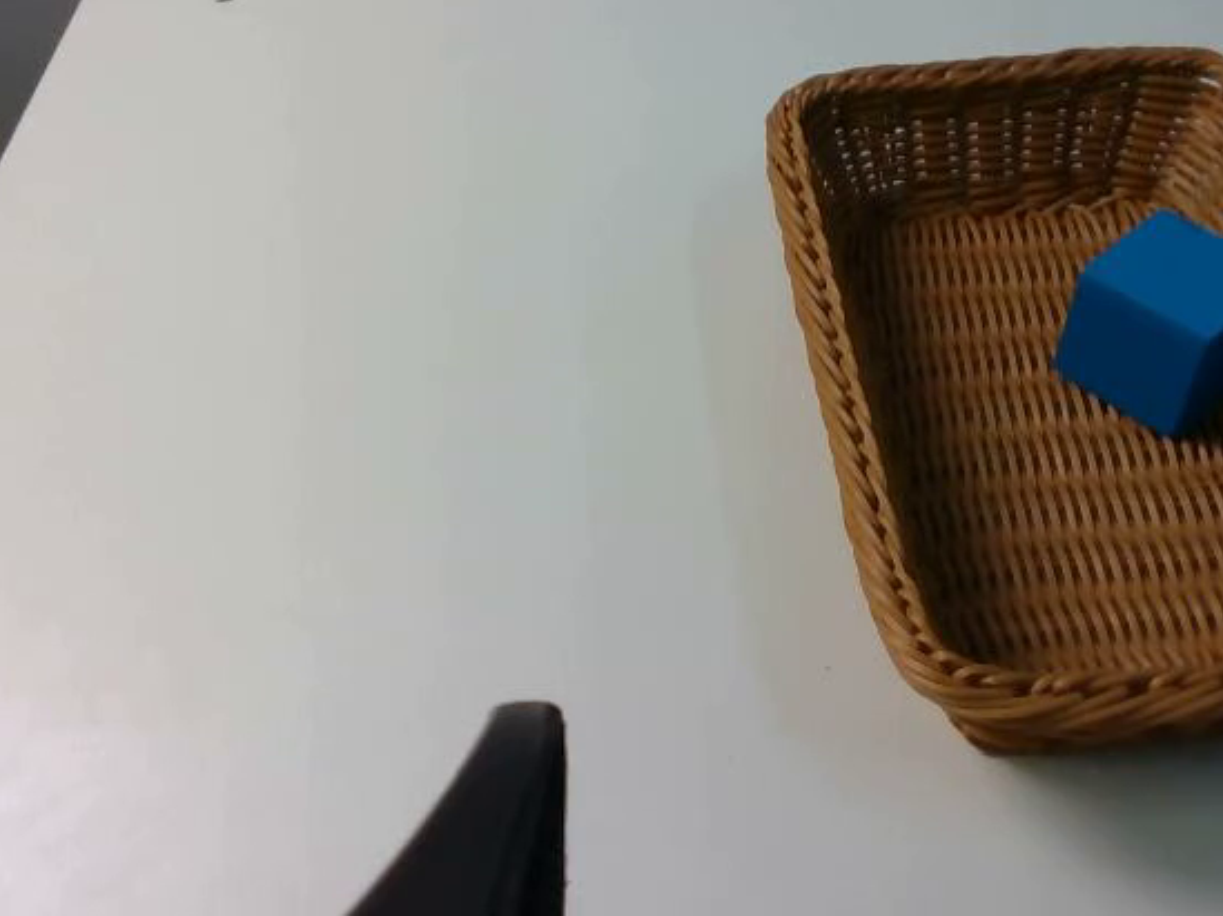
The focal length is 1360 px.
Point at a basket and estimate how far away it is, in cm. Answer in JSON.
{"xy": [1083, 580], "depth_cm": 46.5}
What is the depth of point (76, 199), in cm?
64.7
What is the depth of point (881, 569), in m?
0.41
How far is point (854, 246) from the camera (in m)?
0.58
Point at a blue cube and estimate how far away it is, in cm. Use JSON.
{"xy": [1172, 304], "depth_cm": 47.3}
